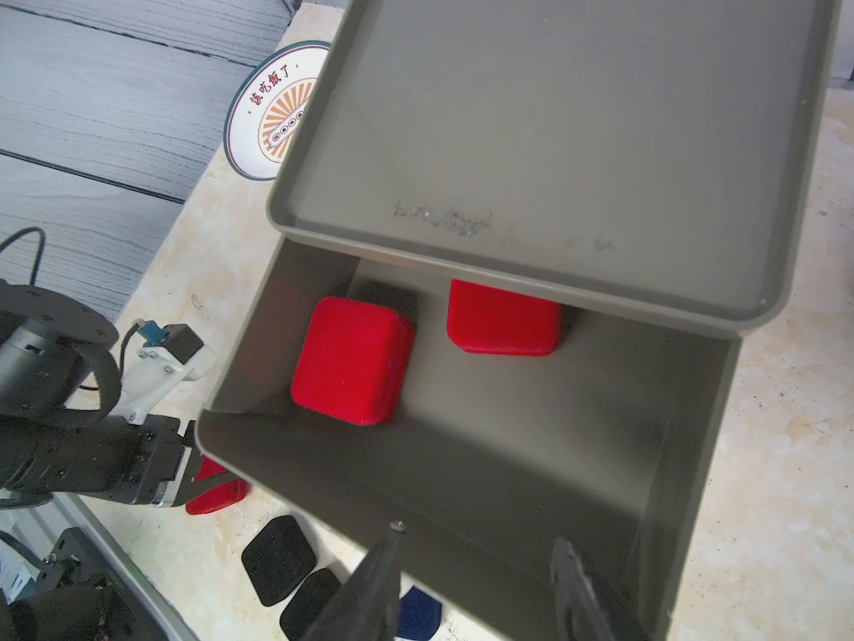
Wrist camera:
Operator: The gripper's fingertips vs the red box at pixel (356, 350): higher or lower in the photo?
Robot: lower
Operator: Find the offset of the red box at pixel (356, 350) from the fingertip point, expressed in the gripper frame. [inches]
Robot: 2.5 inches to the left, 0.1 inches up and 3.8 inches forward
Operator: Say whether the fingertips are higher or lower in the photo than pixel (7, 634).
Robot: higher
